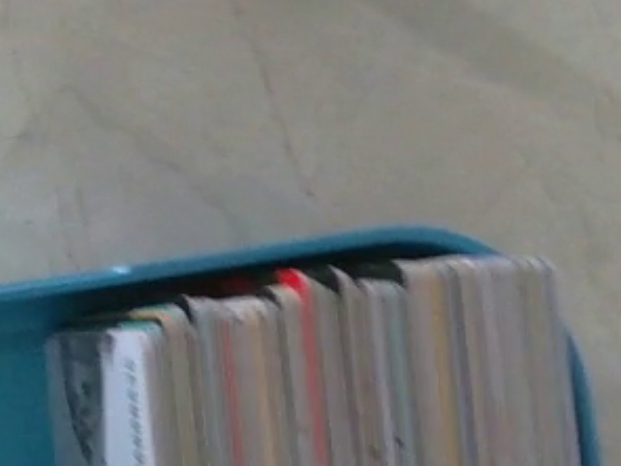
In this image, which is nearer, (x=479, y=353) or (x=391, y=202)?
(x=479, y=353)

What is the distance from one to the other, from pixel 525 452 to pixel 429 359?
0.074ft

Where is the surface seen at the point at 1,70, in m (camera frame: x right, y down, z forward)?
(-0.063, -0.034, 0.165)

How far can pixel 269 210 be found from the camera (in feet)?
0.61

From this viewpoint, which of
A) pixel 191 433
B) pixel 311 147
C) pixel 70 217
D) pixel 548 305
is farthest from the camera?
pixel 311 147

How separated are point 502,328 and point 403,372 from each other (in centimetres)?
1.9

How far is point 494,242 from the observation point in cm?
20.6

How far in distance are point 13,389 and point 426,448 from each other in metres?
0.08

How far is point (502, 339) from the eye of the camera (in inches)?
5.29

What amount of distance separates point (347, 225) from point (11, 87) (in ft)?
0.26

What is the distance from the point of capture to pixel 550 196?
21.4 cm

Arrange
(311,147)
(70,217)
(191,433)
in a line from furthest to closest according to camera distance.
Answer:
(311,147) → (70,217) → (191,433)

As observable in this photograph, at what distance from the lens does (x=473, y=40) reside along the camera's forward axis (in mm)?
209

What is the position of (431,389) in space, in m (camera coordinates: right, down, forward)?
(0.018, 0.024, 0.129)

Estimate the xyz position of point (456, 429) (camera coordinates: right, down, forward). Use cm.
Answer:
(2.2, 3.0, 12.9)

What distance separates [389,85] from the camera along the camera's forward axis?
0.20 metres

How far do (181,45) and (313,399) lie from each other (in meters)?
0.09

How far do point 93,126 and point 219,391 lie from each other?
79 mm

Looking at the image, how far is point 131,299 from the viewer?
0.463 feet

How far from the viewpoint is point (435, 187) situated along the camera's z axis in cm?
20.1

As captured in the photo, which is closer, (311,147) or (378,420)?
(378,420)

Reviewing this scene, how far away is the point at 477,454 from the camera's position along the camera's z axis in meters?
0.13

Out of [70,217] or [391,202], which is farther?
[391,202]
